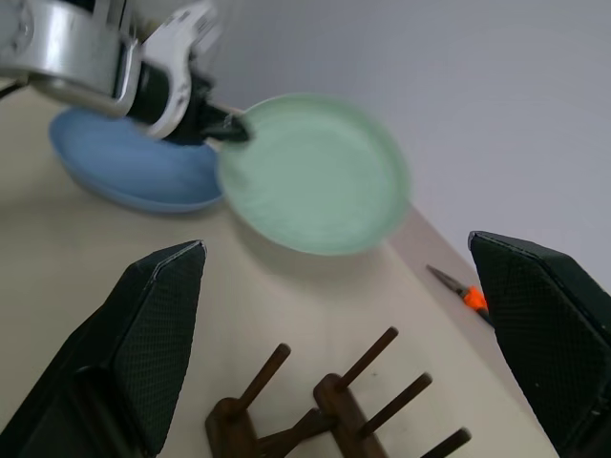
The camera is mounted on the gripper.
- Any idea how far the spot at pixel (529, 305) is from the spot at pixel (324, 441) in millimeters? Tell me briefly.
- About 247 mm, straight-line.
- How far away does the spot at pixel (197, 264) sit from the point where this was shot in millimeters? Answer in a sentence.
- It's 95 mm away.
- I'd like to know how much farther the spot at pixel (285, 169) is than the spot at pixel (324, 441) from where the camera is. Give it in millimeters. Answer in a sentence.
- That's about 133 mm.
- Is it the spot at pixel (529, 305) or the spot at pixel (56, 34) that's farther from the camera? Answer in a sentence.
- The spot at pixel (56, 34) is further away.
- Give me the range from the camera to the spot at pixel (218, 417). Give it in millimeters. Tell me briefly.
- Looks like 240 mm.
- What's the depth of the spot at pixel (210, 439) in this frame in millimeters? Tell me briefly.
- Approximately 235 mm.
